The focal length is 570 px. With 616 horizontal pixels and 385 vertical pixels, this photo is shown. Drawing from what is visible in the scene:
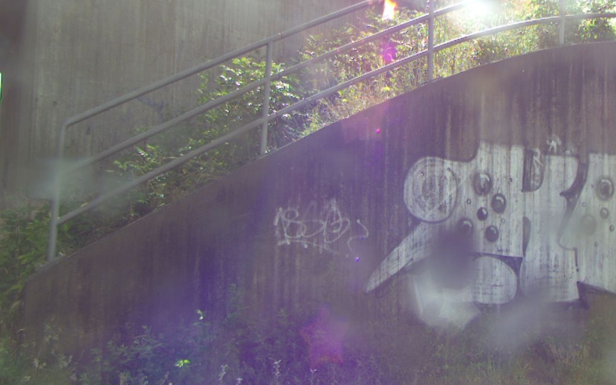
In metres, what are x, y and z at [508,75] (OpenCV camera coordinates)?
(2.42, -1.36, 6.65)

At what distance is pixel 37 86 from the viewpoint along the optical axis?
9059 millimetres

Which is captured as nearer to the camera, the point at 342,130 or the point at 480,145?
the point at 342,130

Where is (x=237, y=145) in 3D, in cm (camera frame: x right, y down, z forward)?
(-80, -52, 668)

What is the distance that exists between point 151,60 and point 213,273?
17.9ft

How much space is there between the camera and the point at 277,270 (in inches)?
225

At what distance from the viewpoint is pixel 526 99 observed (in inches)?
263

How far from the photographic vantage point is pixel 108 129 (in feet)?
31.2

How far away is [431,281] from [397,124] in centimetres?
173

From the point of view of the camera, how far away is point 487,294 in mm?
6400

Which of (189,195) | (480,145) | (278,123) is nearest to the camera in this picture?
(189,195)

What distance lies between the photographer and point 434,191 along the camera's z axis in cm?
633

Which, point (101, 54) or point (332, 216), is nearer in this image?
point (332, 216)

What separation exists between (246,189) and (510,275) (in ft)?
10.6

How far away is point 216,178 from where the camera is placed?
18.4ft

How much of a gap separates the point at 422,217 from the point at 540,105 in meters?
2.07

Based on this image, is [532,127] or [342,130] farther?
[532,127]

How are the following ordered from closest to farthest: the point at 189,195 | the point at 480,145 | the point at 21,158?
the point at 189,195, the point at 480,145, the point at 21,158

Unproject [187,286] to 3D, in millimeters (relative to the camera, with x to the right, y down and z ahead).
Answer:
(-1108, 848, 5405)

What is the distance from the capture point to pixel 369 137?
617 cm

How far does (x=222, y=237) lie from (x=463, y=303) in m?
2.81

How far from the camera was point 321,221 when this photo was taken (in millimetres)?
5904

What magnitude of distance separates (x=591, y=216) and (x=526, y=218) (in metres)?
0.93
